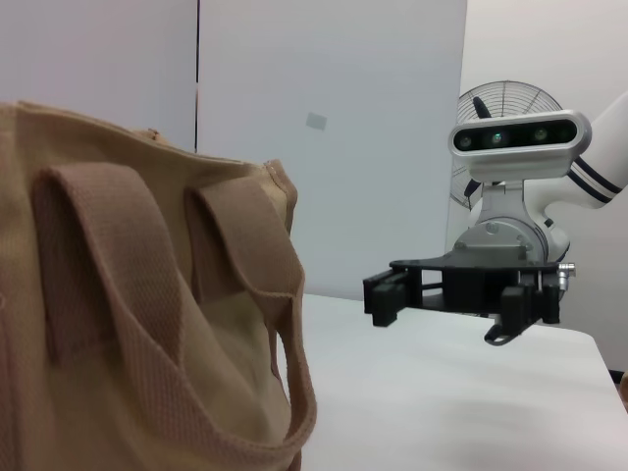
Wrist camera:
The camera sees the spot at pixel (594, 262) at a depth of 179.1 cm.
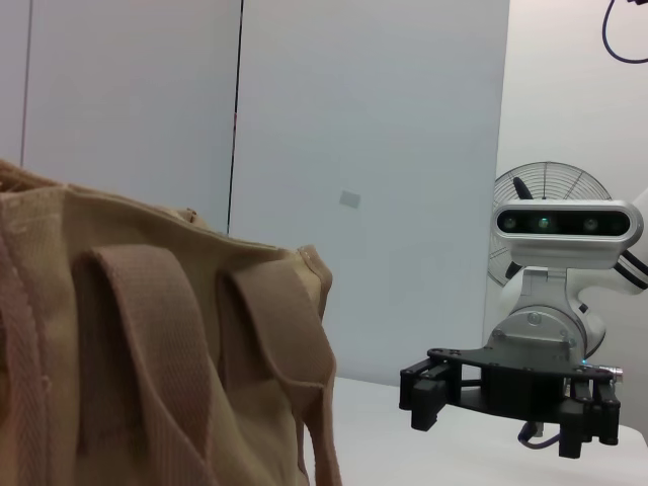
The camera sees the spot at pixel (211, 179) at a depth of 102.9 cm.
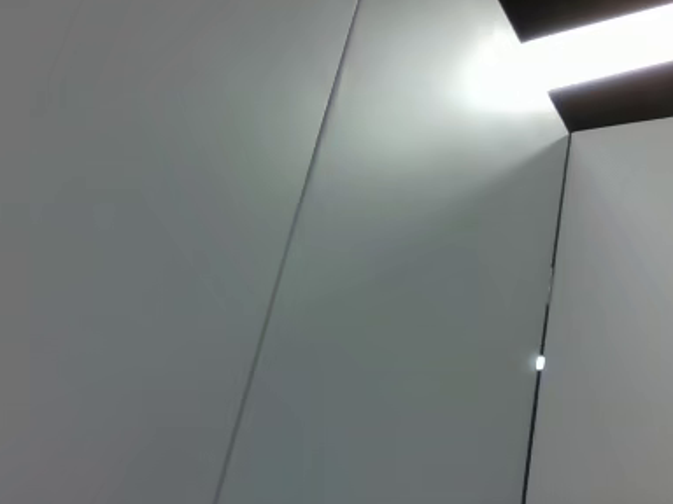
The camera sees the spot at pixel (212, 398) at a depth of 62.7 cm.
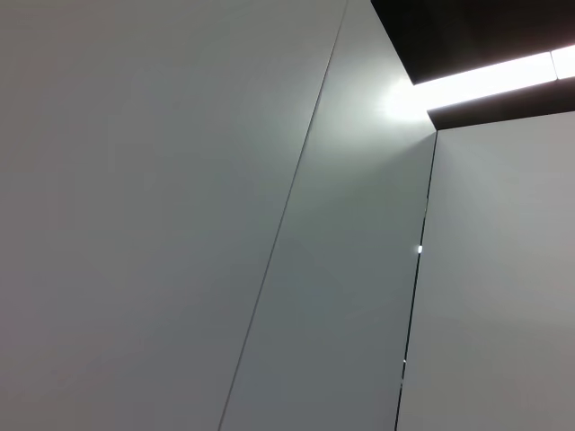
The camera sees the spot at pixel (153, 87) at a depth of 49.7 cm.
